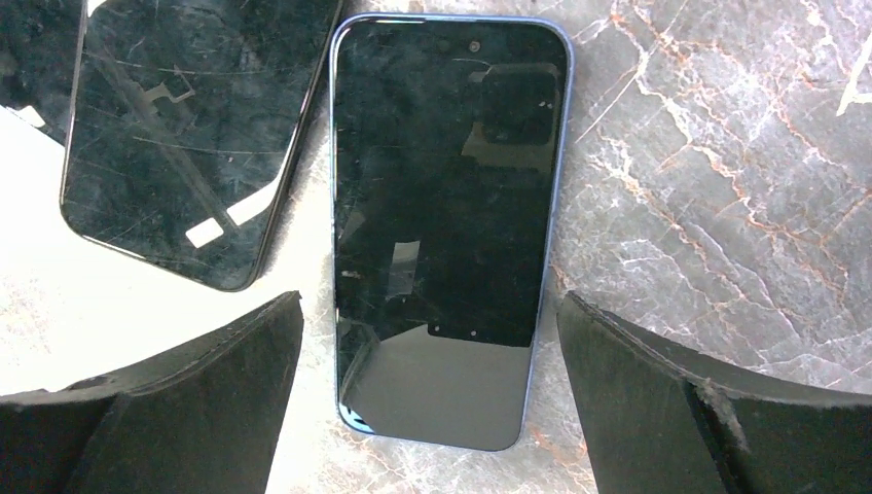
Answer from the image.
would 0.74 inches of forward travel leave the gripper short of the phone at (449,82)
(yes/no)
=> Yes
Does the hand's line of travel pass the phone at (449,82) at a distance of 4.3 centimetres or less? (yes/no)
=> No
